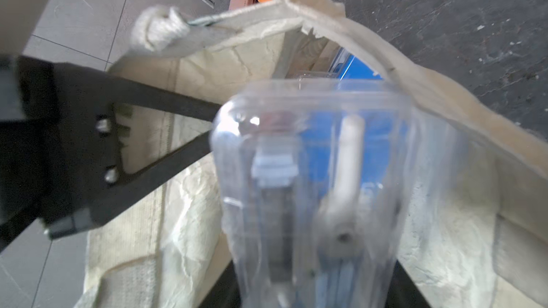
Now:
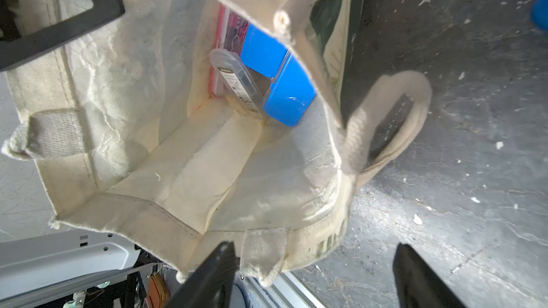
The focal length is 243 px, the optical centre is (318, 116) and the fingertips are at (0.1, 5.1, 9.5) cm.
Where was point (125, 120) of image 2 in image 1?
[202, 260]
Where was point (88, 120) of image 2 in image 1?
[163, 268]
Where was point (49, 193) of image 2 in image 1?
out of view
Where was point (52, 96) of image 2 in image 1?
[135, 241]
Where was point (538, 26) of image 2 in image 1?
out of view
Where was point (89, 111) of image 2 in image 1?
[167, 256]
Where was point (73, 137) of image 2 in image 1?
[141, 298]
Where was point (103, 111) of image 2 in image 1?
[182, 253]
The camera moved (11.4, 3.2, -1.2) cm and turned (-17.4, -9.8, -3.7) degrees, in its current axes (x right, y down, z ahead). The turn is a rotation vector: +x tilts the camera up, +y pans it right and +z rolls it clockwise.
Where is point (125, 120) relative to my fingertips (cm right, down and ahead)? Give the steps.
In image 1: (202, 260)
Lens distortion: small
Without the rotation = (202, 260) rotated by (17.4, 9.8, 3.7) degrees = (254, 163)
Parallax in x = 254 − 125 = 129 px
Pixels from centre = 254 − 318 = -64 px
Depth = (focal length × move right − pixels from centre × move ahead) ÷ parallax = (243 × 11.4 − (-64) × (-1.2)) ÷ 129 = (2770.2 − 76.8) ÷ 129 = 2693.4 ÷ 129 = 20.9 cm
Right of the camera = (x − centre x) × depth ÷ focal length = (125 − 318) × 20.9 ÷ 243 = -16.6 cm
Down from the camera = (y − centre y) × depth ÷ focal length = (120 − 116) × 20.9 ÷ 243 = 0.3 cm
Offset = (right, down, depth) − fingertips = (-16.6, 0.3, 20.9) − (0.1, 5.1, 9.5) = (-16.7, -4.8, 11.4) cm
Between the fingers? no
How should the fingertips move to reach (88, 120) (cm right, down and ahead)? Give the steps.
In image 1: (163, 268)
Lens distortion: small
Without the rotation = (163, 268) rotated by (17.4, 9.8, 3.7) degrees = (224, 165)
Parallax in x = 224 − 88 = 136 px
Pixels from centre = 224 − 318 = -94 px
Depth = (focal length × move right − pixels from centre × move ahead) ÷ parallax = (243 × 11.4 − (-94) × (-1.2)) ÷ 136 = (2770.2 − 112.8) ÷ 136 = 2657.4 ÷ 136 = 19.5 cm
Right of the camera = (x − centre x) × depth ÷ focal length = (88 − 318) × 19.5 ÷ 243 = -18.5 cm
Down from the camera = (y − centre y) × depth ÷ focal length = (120 − 116) × 19.5 ÷ 243 = 0.3 cm
Offset = (right, down, depth) − fingertips = (-18.5, 0.3, 19.5) − (0.1, 5.1, 9.5) = (-18.6, -4.8, 10.0) cm
Between the fingers? no
